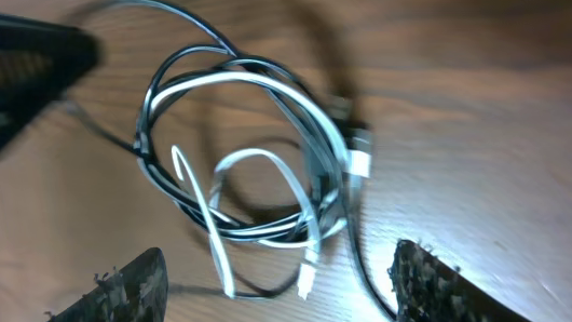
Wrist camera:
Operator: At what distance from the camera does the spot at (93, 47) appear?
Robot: 170 millimetres.
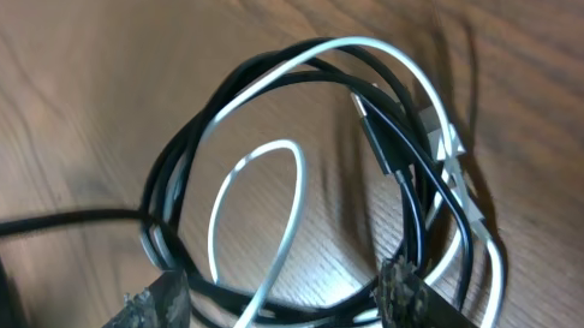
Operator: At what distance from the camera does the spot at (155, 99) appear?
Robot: 309 millimetres.
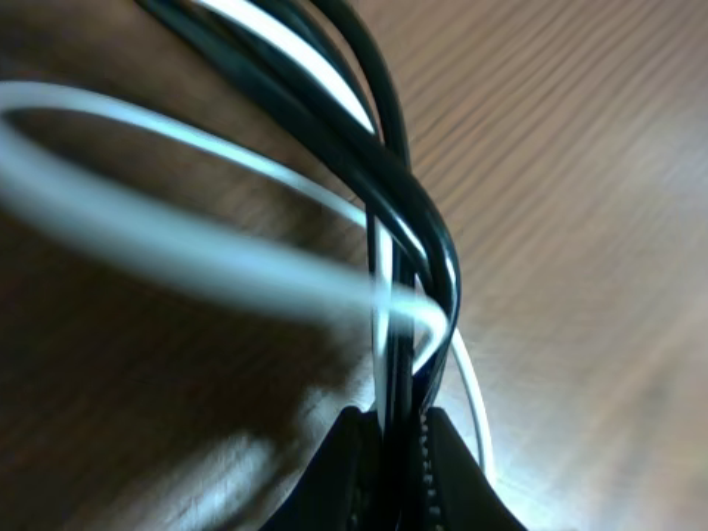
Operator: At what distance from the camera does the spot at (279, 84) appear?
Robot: 88 millimetres.
